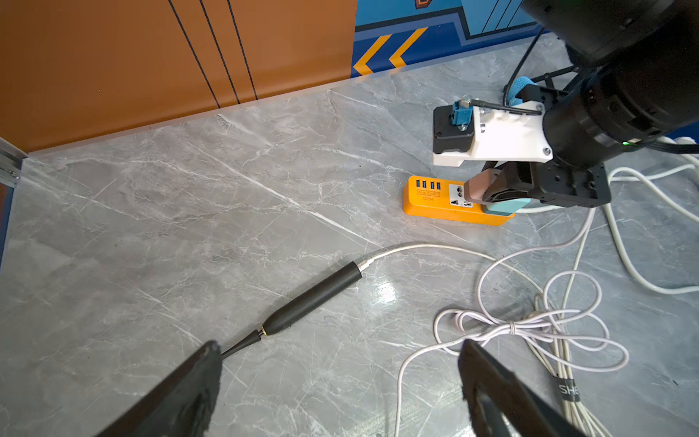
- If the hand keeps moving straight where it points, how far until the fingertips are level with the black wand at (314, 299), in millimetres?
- approximately 168 millimetres
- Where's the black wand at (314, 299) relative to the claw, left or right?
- left
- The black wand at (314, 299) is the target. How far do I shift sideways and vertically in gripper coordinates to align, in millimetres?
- 35 millimetres left; 140 millimetres down
